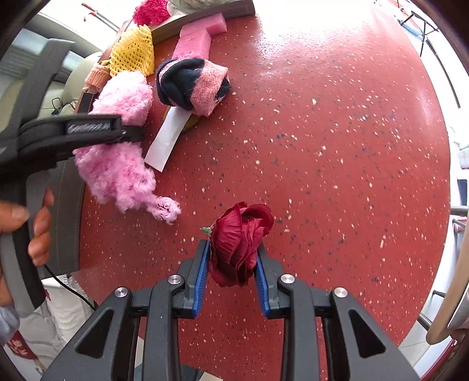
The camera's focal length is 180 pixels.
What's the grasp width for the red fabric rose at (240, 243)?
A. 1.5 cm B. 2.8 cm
B
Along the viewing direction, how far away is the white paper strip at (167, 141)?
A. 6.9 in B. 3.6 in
A
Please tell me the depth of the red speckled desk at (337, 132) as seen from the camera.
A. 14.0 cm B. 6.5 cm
A
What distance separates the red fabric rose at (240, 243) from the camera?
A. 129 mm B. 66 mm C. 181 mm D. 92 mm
D
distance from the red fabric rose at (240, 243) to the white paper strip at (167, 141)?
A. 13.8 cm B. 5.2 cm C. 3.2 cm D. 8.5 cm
A
